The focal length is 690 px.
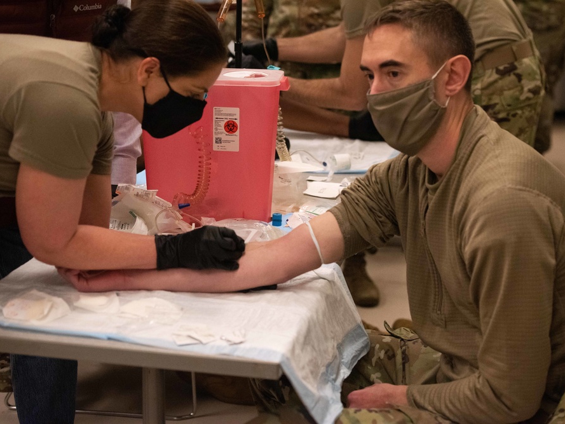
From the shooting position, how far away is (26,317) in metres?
1.26

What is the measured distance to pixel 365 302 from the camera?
3135mm

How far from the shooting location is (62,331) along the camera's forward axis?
1217 mm

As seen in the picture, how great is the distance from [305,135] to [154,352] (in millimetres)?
1962

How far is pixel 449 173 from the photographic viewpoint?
1.40 meters

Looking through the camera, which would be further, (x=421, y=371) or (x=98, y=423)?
(x=98, y=423)

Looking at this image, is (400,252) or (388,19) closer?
(388,19)

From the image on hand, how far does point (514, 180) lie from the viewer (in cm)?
128

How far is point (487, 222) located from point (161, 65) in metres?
0.69

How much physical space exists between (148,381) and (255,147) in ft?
2.16

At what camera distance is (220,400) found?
2353 millimetres

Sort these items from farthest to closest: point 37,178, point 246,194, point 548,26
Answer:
point 548,26
point 246,194
point 37,178

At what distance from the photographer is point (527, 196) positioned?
125 cm

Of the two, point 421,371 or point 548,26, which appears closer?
point 421,371

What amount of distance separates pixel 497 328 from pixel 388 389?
31 cm

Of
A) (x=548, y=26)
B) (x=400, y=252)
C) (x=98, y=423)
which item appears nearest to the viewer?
(x=98, y=423)

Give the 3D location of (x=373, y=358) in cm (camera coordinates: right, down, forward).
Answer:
(22, 35, 166)

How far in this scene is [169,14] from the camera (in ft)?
4.46

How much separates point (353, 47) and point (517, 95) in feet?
2.37

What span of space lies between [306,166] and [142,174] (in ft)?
1.84

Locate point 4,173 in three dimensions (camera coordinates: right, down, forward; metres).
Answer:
(-0.54, -0.07, 1.33)

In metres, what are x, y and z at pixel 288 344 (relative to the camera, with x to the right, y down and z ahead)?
(0.01, 0.23, 1.20)

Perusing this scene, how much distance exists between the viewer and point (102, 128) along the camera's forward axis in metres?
1.51
